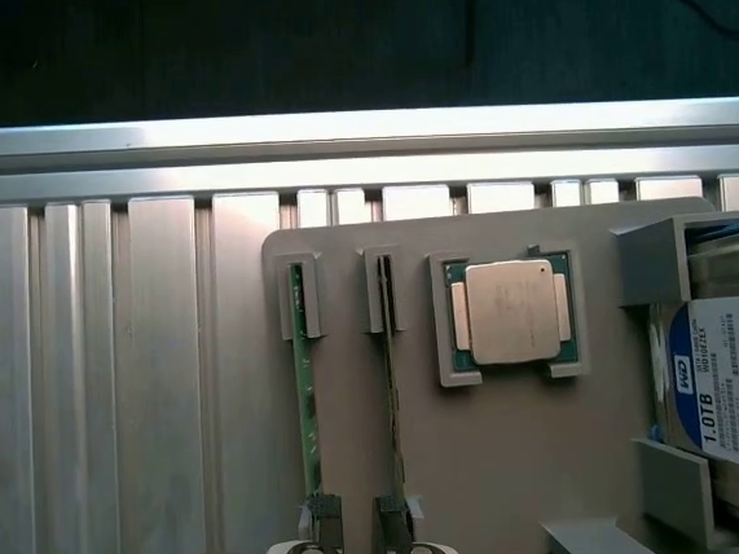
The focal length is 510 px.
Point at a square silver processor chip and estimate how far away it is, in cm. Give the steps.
Position in the image: (510, 294)
Opposite edges: (509, 262), (516, 361)
Size in the image = √((516 − 509)² + (361 − 262)²) = 99 px
Actual size ≈ 4.2 cm
Distance = focal length × actual size ÷ size in the image = 510 × 4.2 ÷ 99 = 21.6 cm
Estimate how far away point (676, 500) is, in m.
0.204
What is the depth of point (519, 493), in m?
0.226
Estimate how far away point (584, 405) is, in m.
0.227
